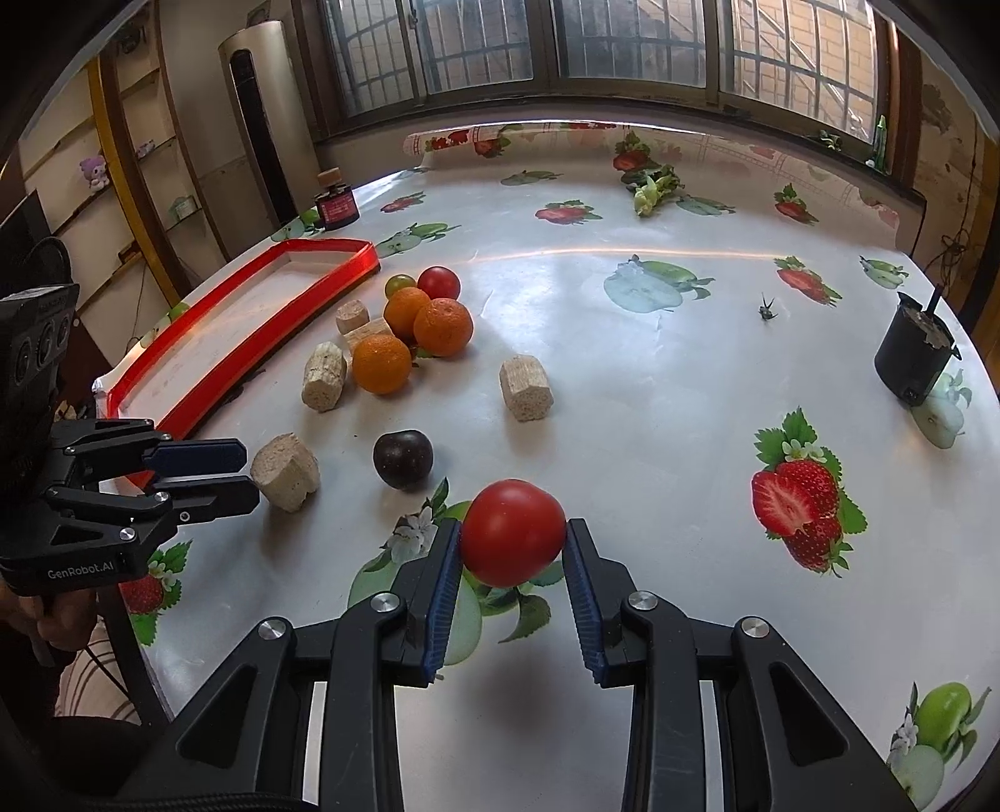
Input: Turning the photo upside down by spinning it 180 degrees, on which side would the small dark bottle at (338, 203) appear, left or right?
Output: right
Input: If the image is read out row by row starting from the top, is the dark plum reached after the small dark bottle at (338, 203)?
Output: yes
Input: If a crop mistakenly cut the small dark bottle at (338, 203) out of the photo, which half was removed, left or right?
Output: left
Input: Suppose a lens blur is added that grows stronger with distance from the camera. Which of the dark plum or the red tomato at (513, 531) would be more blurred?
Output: the dark plum
